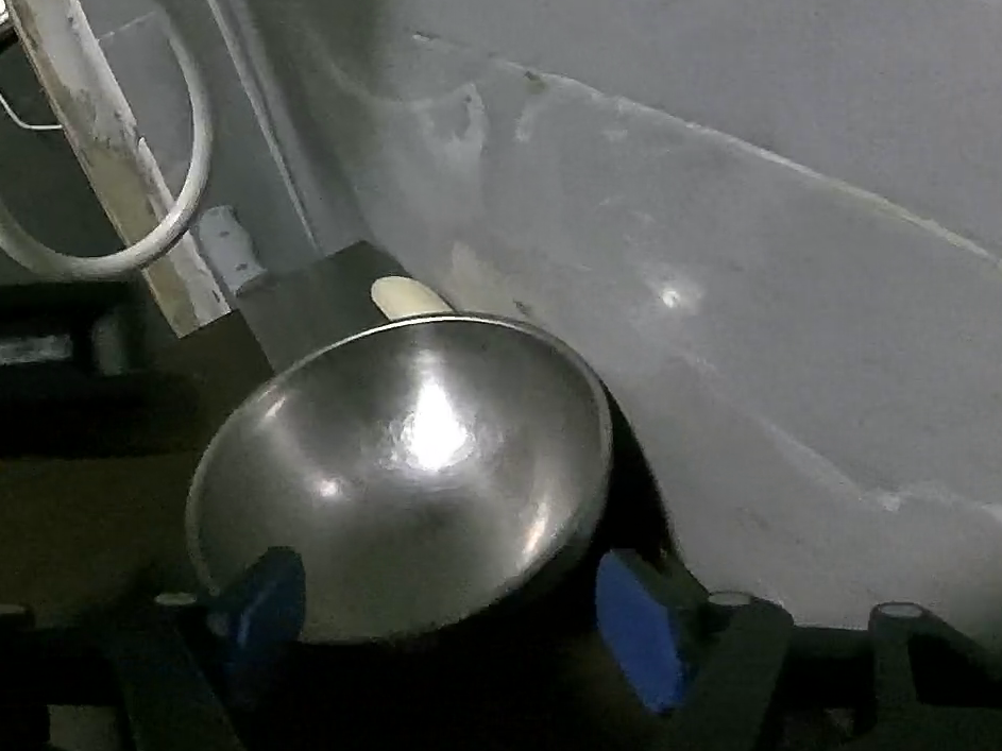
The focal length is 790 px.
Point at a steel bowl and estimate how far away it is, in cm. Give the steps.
Position in the image: (428, 462)
Opposite edges: (199, 574), (602, 388)
Size in the image = sqrt((602 - 199)^2 + (574 - 388)^2) = 444 px
Actual size ≈ 11.4 cm
Distance = focal length * actual size / size in the image = 790 * 11.4 / 444 = 20.3 cm
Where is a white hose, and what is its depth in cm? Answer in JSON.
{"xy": [21, 246], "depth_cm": 44.7}
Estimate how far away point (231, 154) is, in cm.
54.8
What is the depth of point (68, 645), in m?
0.080
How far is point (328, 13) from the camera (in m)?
0.274
